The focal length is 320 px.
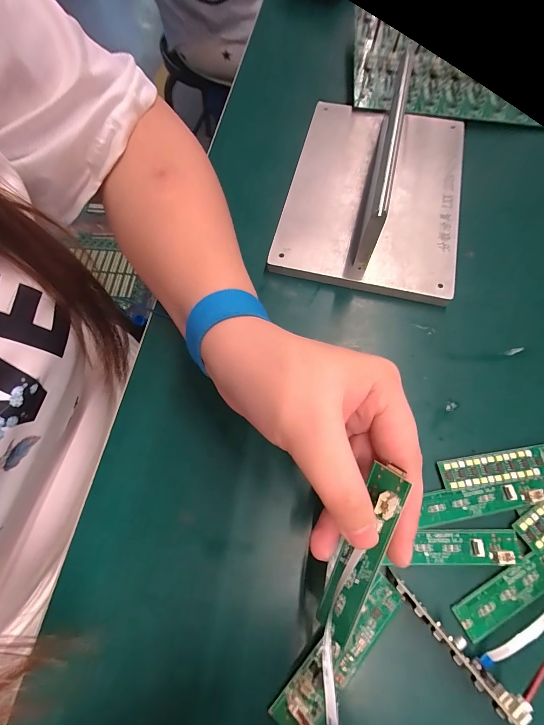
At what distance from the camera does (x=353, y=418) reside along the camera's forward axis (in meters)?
0.146

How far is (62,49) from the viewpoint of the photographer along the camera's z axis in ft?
0.593

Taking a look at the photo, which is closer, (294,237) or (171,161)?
(171,161)

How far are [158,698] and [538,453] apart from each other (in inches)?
9.91

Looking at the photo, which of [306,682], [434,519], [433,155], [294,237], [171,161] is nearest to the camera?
[306,682]

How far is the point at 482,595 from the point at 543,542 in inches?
1.77

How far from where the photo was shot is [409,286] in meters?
0.236

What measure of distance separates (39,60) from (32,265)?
0.114 meters

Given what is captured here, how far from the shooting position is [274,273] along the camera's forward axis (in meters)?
0.254

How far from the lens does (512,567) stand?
176 mm

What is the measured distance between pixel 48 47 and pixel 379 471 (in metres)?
0.278

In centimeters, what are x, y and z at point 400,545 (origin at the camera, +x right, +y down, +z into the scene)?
(5.2, 7.3, 12.8)

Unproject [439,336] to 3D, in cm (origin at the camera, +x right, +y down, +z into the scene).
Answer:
(12.0, -1.8, 23.0)

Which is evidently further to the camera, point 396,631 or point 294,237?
point 294,237

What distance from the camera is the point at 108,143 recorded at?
209mm

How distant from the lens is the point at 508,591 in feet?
0.565

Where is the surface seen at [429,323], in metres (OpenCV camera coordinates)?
(0.115, -0.028, 0.233)

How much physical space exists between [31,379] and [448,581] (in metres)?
0.244

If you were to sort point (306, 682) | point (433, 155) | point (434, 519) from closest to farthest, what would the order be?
point (306, 682)
point (434, 519)
point (433, 155)

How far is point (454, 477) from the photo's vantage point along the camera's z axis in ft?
0.630

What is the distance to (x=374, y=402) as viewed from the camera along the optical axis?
138mm

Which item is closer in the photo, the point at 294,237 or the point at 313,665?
the point at 313,665

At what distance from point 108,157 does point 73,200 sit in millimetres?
37
